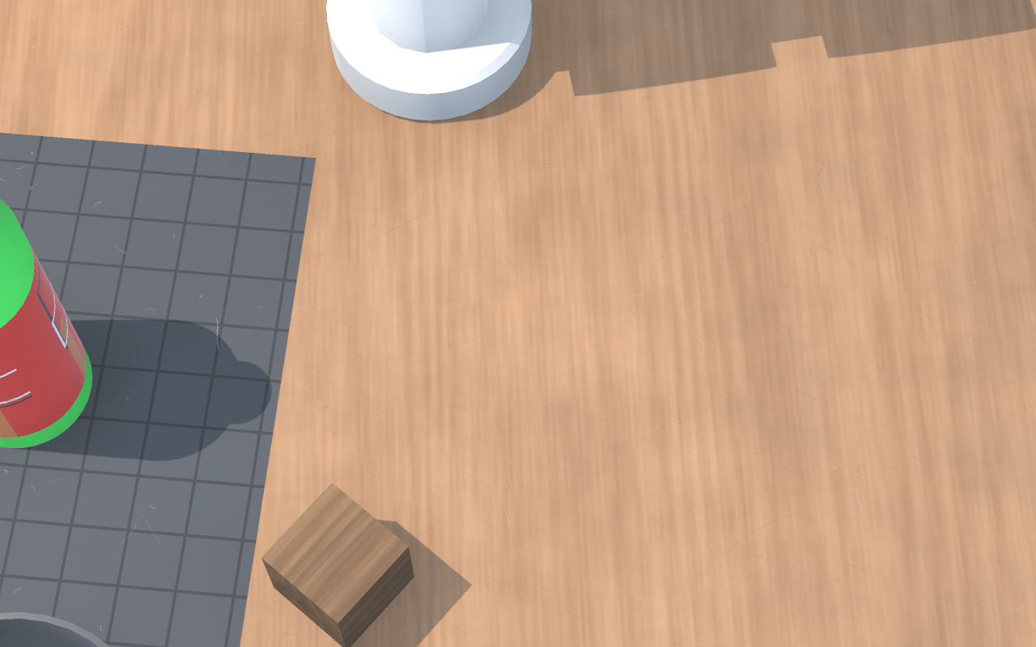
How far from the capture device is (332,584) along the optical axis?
2.907 feet

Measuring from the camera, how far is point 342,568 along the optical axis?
2.917 ft

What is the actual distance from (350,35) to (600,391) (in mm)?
230

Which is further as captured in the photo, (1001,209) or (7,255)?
(1001,209)

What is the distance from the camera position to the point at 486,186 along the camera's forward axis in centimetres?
102.4

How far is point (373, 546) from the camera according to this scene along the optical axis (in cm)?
89.3

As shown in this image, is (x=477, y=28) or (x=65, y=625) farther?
(x=477, y=28)

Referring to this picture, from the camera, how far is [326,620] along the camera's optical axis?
89.6cm

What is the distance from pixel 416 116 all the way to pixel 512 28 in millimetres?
69

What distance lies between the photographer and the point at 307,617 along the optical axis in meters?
0.929

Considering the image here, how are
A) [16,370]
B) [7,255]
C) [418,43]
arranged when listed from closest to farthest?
1. [7,255]
2. [16,370]
3. [418,43]

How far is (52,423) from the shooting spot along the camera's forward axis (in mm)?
953

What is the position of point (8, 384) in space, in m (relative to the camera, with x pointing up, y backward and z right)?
(-0.028, -0.898, -0.235)

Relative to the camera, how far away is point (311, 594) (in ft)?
2.901

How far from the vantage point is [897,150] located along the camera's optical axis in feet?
3.384

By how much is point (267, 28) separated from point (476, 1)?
0.133m

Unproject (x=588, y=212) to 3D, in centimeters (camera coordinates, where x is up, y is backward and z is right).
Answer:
(5.8, -101.8, 3.7)

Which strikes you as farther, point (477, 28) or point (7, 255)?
point (477, 28)

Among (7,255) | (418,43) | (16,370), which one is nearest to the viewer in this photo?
(7,255)

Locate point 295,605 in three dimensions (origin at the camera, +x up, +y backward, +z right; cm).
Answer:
(-13.5, -93.0, -10.6)

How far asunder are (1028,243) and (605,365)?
23.1cm

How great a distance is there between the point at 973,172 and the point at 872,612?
9.78 inches

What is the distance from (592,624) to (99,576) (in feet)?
0.781
